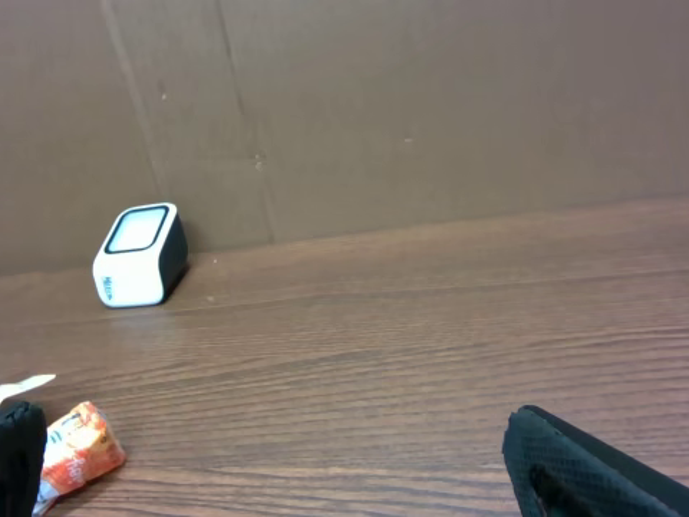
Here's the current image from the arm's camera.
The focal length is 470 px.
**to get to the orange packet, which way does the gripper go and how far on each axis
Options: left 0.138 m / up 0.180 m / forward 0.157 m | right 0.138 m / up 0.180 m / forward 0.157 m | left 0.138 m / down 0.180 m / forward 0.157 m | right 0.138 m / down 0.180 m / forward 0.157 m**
left 0.138 m / down 0.180 m / forward 0.157 m

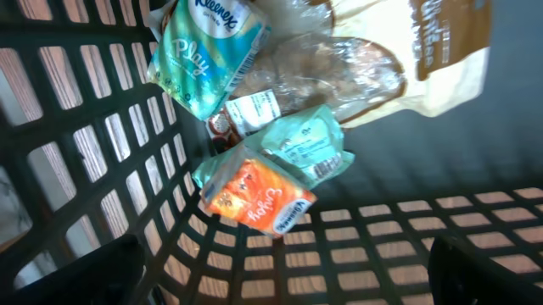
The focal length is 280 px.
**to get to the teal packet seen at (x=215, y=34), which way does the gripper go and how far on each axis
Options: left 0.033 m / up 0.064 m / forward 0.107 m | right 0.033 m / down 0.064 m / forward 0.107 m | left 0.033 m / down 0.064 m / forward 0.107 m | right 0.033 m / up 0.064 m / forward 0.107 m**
left 0.033 m / up 0.064 m / forward 0.107 m

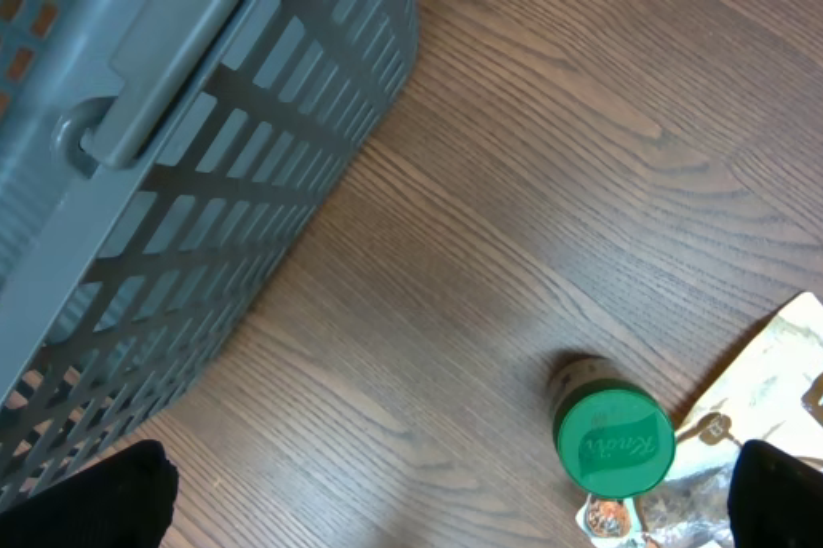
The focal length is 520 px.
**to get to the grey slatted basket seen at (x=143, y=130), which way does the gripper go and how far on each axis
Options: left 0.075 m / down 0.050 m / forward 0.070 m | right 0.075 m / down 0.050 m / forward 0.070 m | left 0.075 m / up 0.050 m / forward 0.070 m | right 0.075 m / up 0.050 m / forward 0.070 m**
left 0.075 m / up 0.050 m / forward 0.070 m

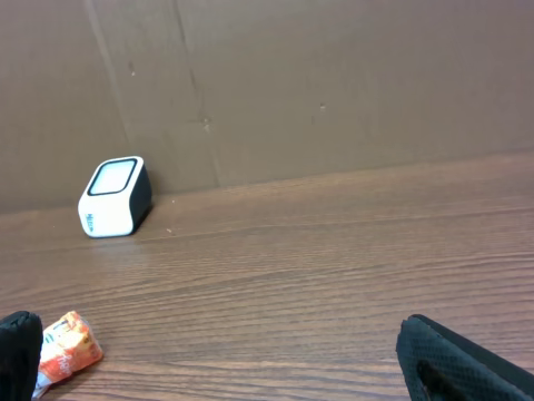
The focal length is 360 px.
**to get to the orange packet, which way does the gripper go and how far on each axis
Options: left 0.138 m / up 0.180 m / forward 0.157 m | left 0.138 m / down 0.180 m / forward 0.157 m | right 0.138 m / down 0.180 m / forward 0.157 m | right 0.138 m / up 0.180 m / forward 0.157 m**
left 0.138 m / down 0.180 m / forward 0.157 m

